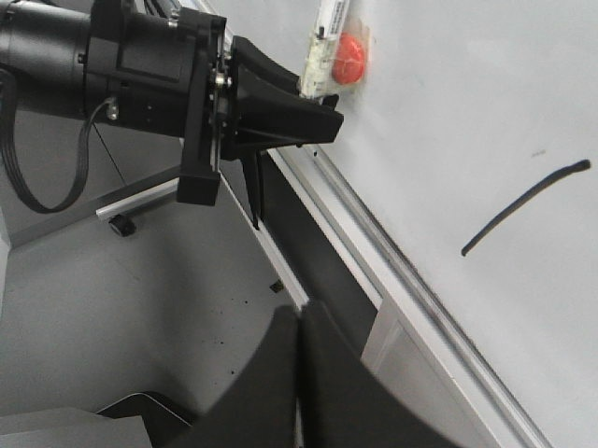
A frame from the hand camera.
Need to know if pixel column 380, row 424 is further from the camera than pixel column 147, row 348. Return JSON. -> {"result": false}
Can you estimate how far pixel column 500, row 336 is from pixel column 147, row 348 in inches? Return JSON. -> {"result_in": 39.3}
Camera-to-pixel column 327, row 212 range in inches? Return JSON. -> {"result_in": 16.1}
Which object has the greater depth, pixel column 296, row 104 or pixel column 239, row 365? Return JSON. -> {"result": "pixel column 239, row 365"}
